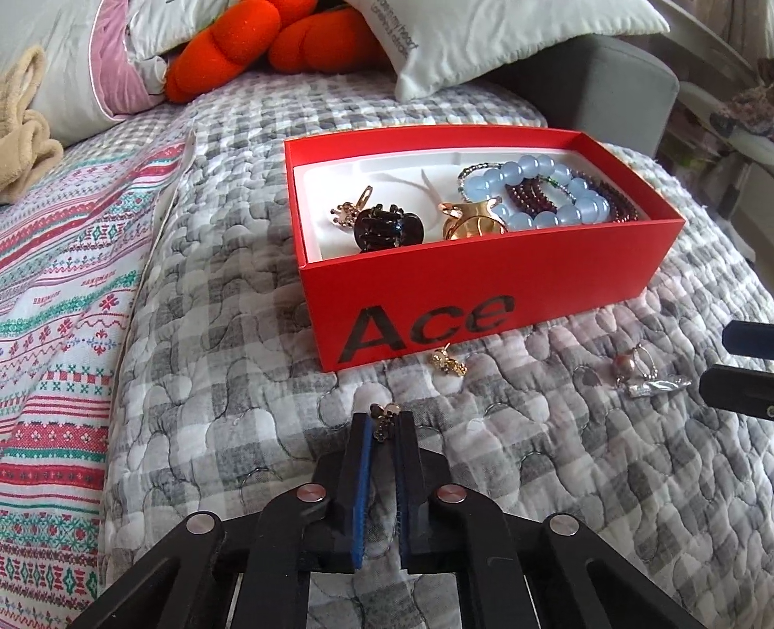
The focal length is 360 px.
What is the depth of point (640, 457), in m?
0.11
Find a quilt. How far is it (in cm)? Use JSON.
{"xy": [557, 460], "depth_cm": 11.7}
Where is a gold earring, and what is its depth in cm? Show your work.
Location: (449, 362)
Endpoints: (436, 349), (457, 376)
Size in pixels = √((457 - 436)² + (376 - 349)²) = 34 px
Physical size ≈ 1.4 cm
Depth = focal length · physical size / size in pixels = 360 · 1.4 / 34 = 14.8 cm
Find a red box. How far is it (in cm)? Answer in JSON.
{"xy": [484, 286], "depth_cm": 12.3}
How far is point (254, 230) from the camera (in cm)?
19.4
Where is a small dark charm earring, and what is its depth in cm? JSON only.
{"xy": [383, 415], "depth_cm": 12.5}
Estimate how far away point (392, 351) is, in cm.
14.1
